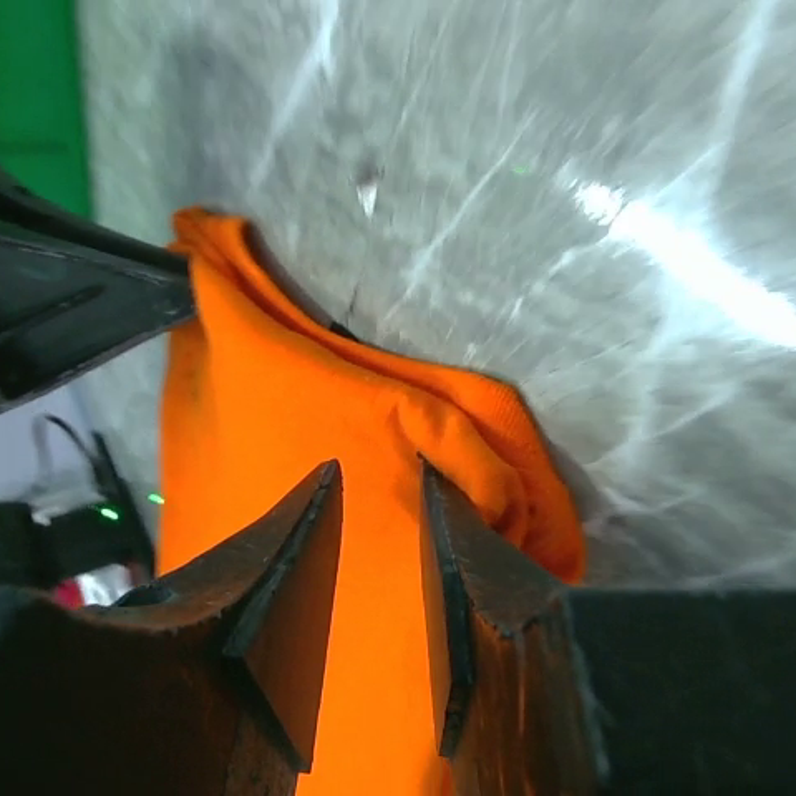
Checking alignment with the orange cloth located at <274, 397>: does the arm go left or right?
Left
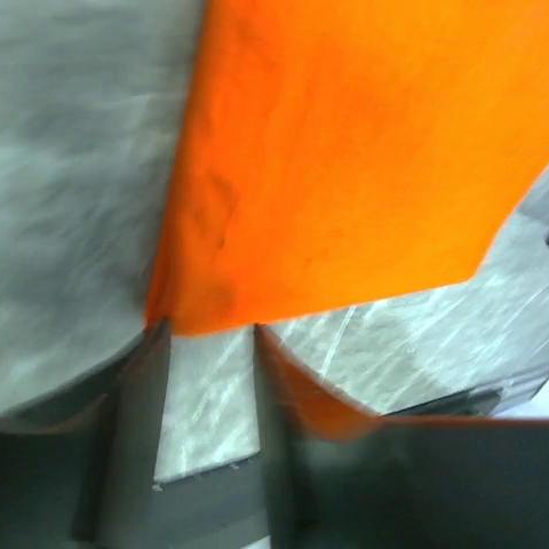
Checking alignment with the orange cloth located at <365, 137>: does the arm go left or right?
Right
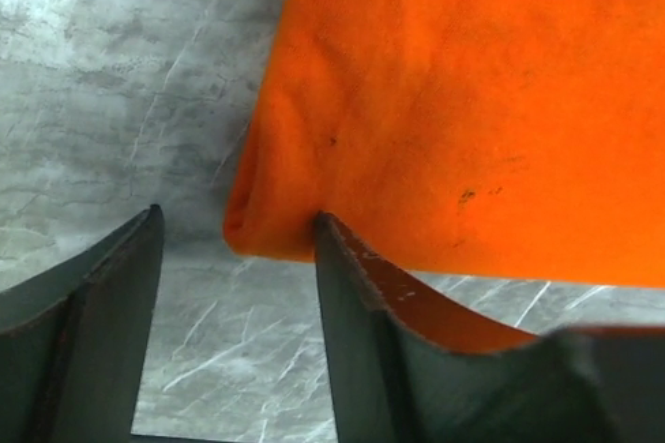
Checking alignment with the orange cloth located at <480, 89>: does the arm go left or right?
Right
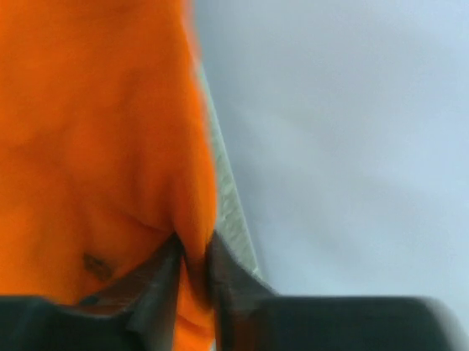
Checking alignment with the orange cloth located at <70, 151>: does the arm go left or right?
Left
